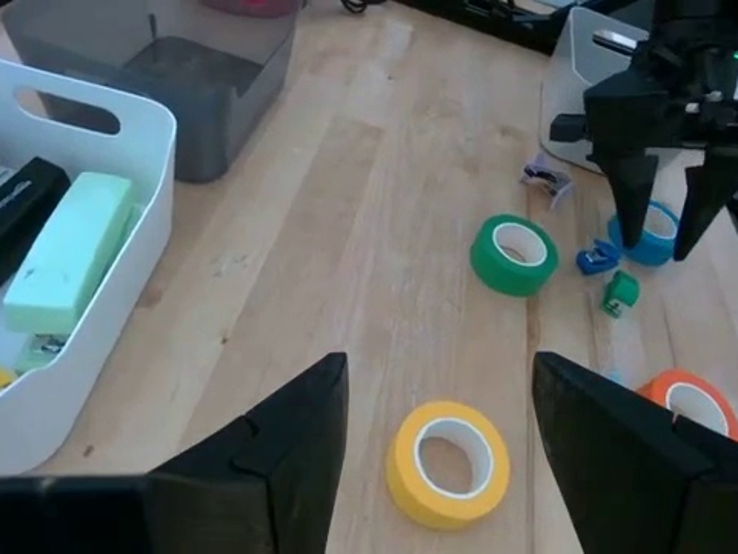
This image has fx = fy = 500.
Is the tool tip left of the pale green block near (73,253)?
no

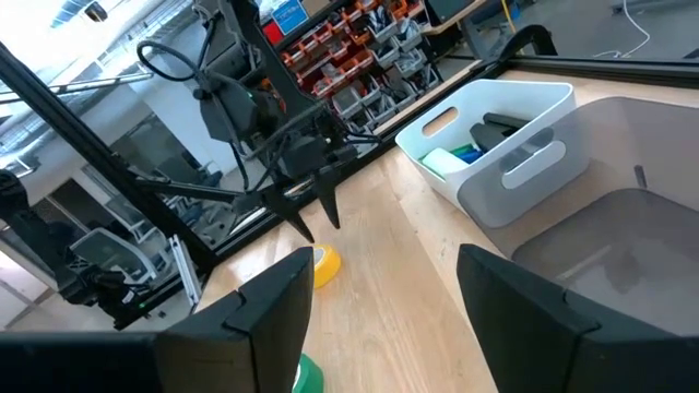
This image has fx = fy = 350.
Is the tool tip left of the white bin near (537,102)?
yes

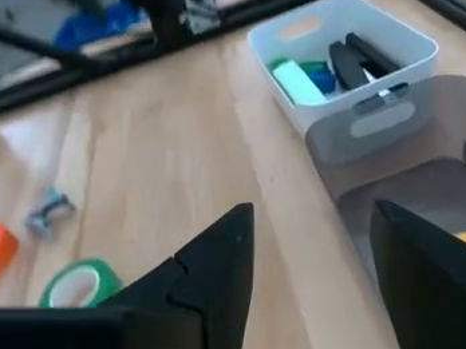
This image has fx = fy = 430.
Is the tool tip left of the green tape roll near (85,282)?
no

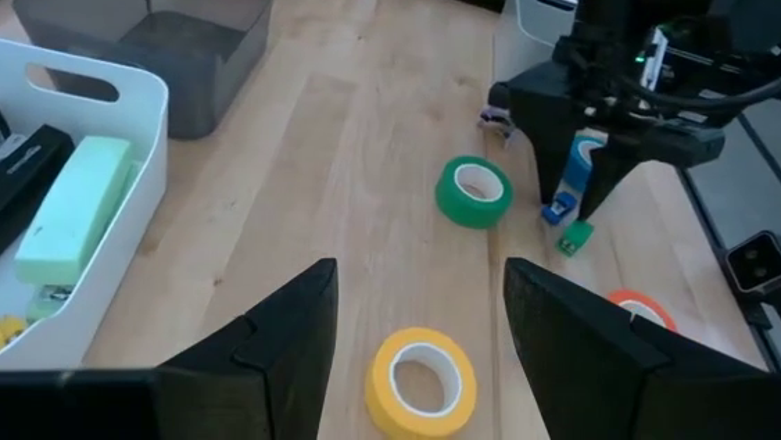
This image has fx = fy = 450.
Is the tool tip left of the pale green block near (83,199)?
no

